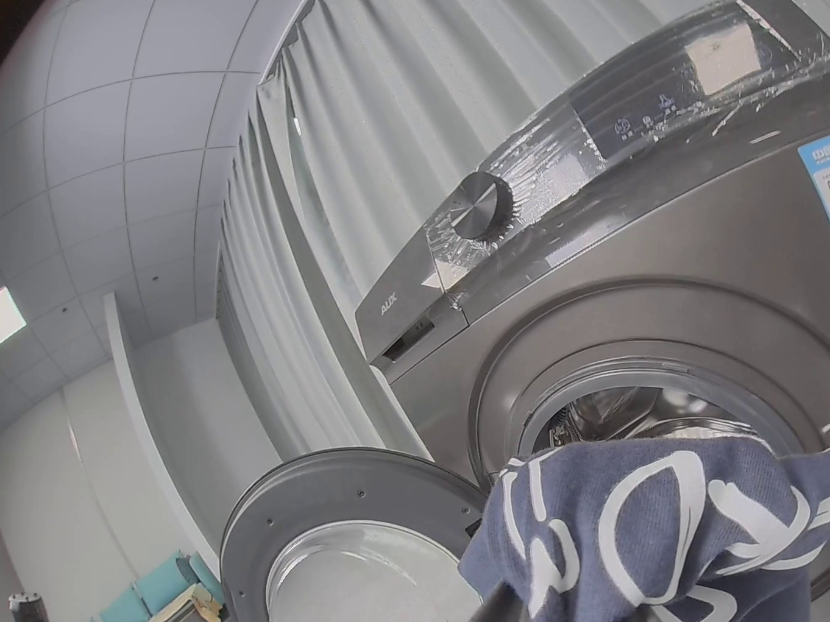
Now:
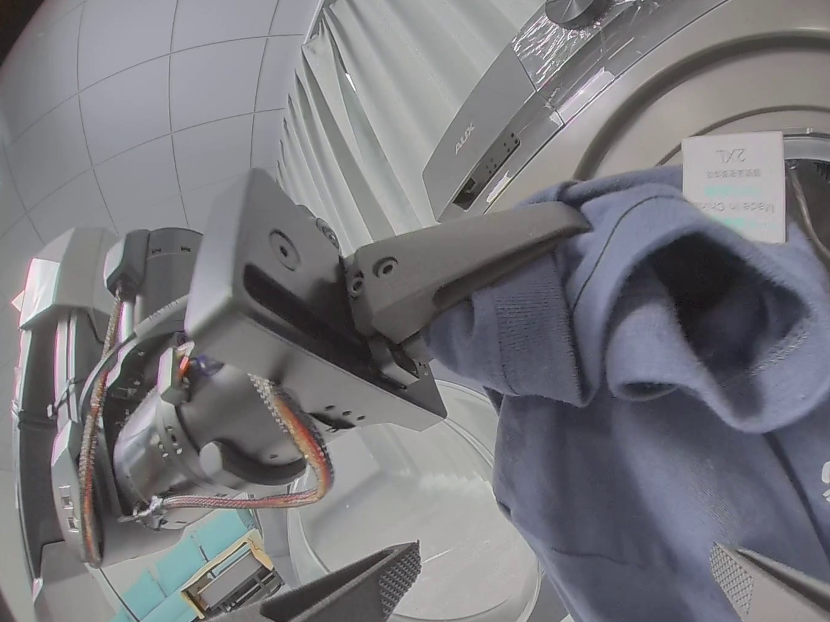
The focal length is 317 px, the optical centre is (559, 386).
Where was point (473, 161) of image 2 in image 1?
[397, 329]
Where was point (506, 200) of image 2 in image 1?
[422, 372]
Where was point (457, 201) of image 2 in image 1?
[387, 354]
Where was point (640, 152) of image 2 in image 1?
[529, 361]
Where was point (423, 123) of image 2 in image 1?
[365, 193]
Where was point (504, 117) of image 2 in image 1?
[420, 304]
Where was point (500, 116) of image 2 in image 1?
[416, 301]
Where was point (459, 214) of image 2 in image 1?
[387, 363]
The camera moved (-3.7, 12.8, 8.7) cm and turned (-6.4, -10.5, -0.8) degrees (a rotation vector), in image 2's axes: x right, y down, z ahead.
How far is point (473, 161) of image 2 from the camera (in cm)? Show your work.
Same point in image 1: (397, 329)
Lens distortion: too large to triangulate
Depth: about 28.6 cm
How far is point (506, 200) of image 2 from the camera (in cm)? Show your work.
Same point in image 1: (422, 372)
Lens distortion: too large to triangulate
Depth: about 30.0 cm
